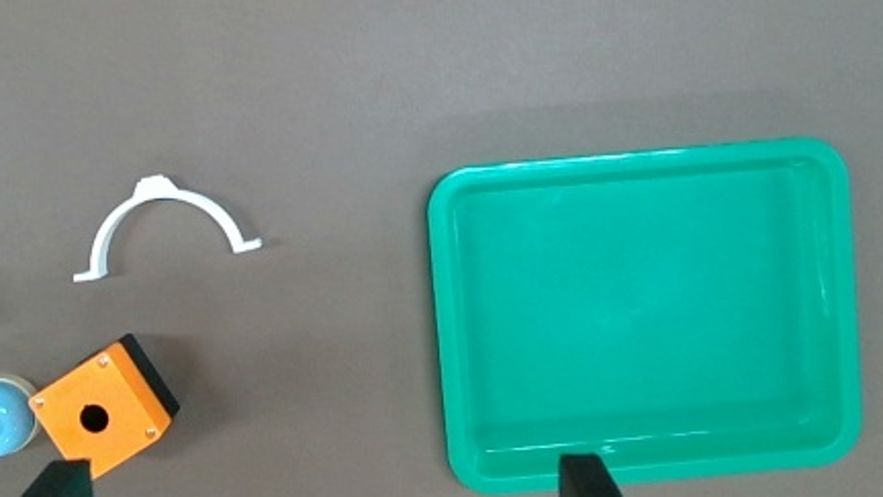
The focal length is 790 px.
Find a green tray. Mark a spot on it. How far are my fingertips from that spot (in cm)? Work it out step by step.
Where the fingertips would meet: pixel (326, 471), depth ≈ 16.4 cm
Green tray: pixel (648, 307), depth ≈ 64.7 cm
Ahead = object depth − fingertip depth = 64.7 − 16.4 = 48.3 cm
Right of the fingertips ≈ 23.2 cm
Down from the fingertips ≈ 4.2 cm
Total distance = √(ahead² + right² + down²) = √(48.3² + 23.2² + 4.2²) = 53.7 cm
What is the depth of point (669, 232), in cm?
64.4
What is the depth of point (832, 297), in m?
0.631
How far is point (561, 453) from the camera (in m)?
0.649
